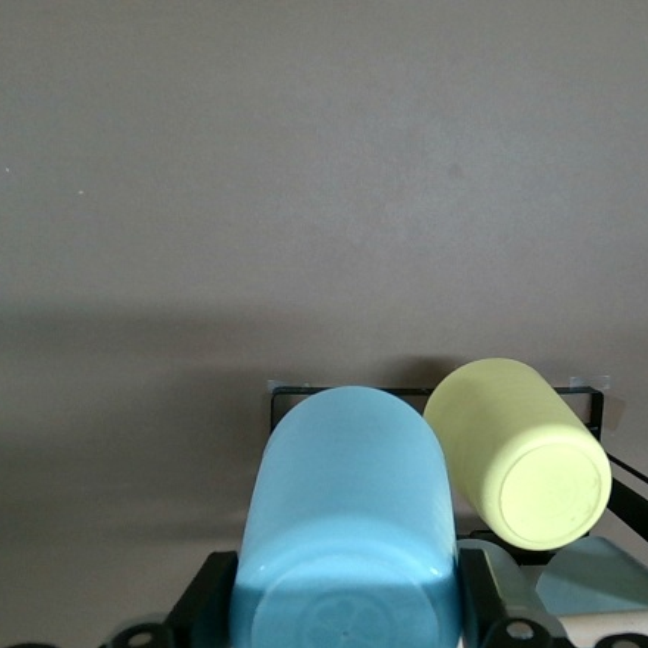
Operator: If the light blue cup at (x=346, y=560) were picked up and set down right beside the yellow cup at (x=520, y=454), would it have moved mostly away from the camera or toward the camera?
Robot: Away from the camera.
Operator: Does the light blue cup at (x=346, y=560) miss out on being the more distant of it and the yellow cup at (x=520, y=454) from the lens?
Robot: Yes.
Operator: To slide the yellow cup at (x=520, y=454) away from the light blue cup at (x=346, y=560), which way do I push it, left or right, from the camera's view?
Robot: Right.
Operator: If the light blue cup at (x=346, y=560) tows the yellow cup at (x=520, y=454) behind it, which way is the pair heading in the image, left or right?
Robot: Left.
